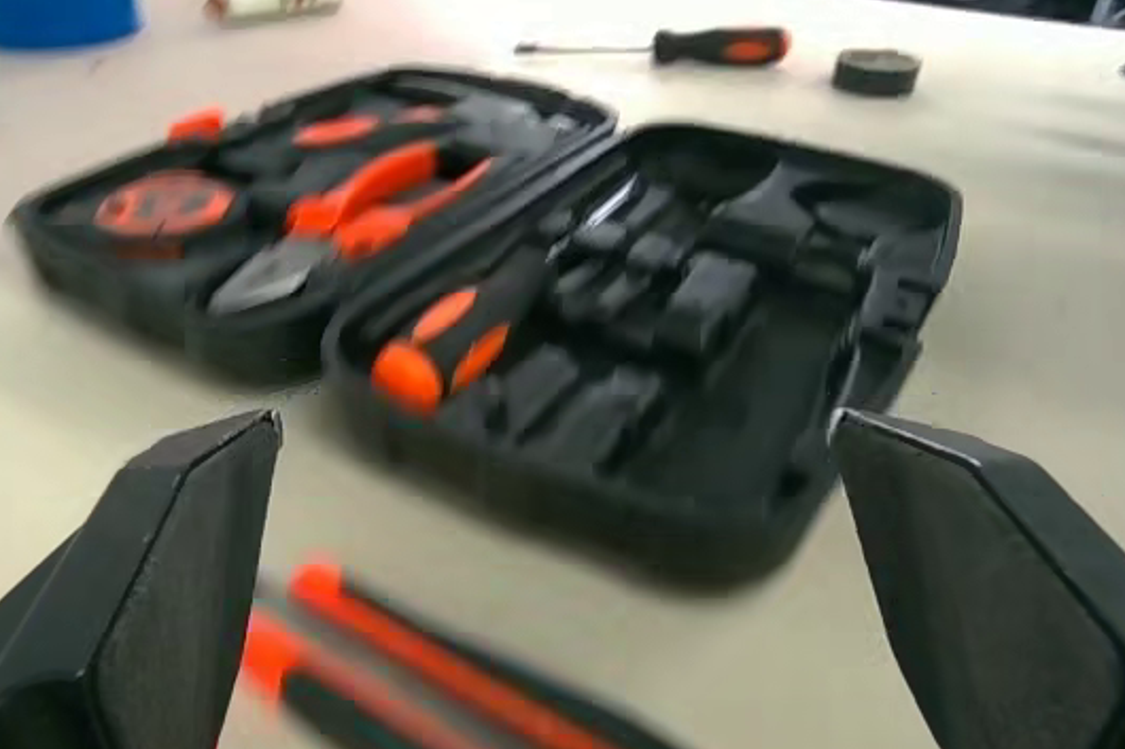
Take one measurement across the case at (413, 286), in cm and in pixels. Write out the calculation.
Real size ≈ 28.5 cm
Edges: (29, 198), (893, 397)
Size in the image = √((893 − 29)² + (397 − 198)²) = 887 px
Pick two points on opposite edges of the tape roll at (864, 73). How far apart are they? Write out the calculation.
Real size ≈ 4.8 cm
Edges: (835, 73), (918, 73)
Size in the image = 918 − 835 = 83 px
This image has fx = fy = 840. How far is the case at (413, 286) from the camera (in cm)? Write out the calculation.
Distance from the camera = focal length × real size / size in the image = 840 × 28.5 / 887 = 27.0 cm
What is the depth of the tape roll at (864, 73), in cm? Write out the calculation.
Distance from the camera = focal length × real size / size in the image = 840 × 4.8 / 83 = 48.6 cm
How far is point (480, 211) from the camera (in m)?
0.297
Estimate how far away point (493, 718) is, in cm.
16.0
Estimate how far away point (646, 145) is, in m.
0.372
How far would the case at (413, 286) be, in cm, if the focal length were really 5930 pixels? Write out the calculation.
Distance from the camera = focal length × real size / size in the image = 5930 × 28.5 / 887 = 190.5 cm
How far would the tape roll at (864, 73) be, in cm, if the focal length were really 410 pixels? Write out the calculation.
Distance from the camera = focal length × real size / size in the image = 410 × 4.8 / 83 = 23.7 cm
